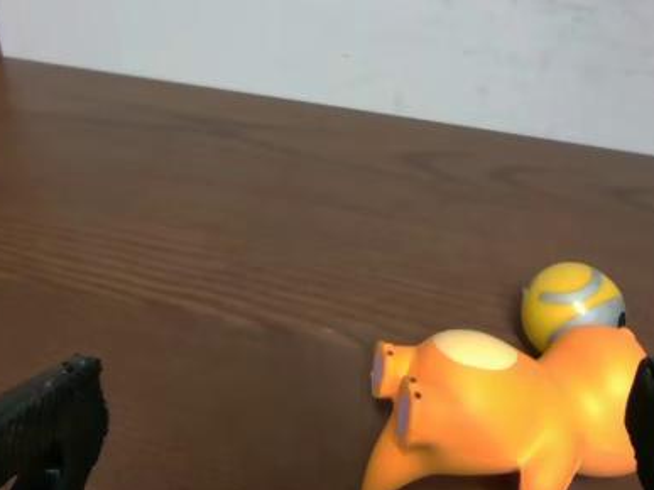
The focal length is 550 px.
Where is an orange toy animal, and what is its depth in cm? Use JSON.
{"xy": [499, 413], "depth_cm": 22.0}
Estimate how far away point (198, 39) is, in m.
0.603
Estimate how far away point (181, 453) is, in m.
0.259
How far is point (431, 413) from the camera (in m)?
0.215
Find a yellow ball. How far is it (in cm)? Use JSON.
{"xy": [575, 299], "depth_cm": 29.9}
